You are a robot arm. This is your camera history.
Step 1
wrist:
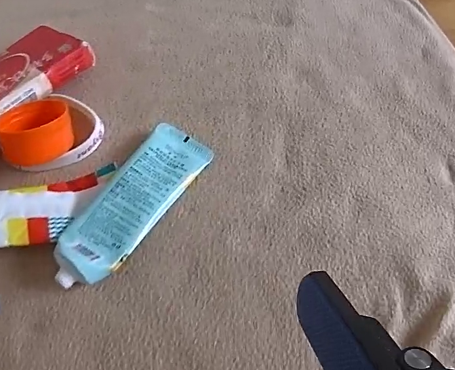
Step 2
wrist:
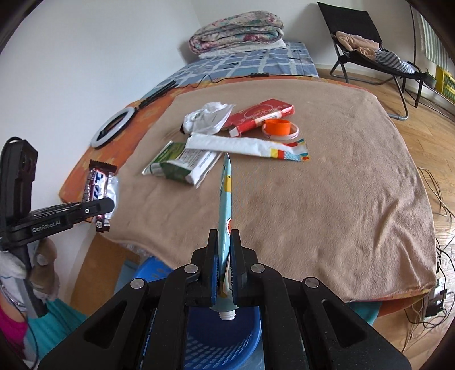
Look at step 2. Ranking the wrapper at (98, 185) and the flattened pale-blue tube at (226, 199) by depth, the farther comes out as the wrapper.
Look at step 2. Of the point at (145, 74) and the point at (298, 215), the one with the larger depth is the point at (145, 74).
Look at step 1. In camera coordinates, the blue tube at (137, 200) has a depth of 20 cm.
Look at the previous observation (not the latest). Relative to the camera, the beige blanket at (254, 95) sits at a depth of 25 cm.
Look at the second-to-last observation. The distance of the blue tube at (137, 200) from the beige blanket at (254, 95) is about 10 cm.
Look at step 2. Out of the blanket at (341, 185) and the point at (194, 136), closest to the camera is the blanket at (341, 185).
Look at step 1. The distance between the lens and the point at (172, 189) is 21 cm.
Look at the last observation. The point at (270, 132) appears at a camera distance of 29 cm.
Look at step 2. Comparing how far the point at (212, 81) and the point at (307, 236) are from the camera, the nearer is the point at (307, 236).
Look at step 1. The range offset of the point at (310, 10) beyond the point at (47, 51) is 6 cm.
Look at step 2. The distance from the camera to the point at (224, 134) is 34 cm.
